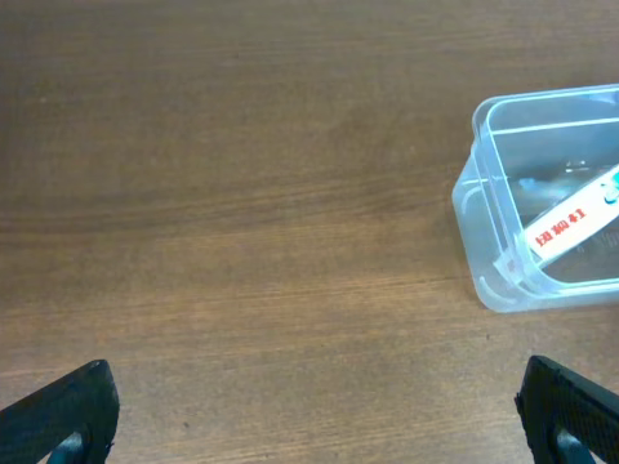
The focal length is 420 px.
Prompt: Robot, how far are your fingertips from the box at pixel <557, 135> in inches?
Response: approx. 11.5 inches

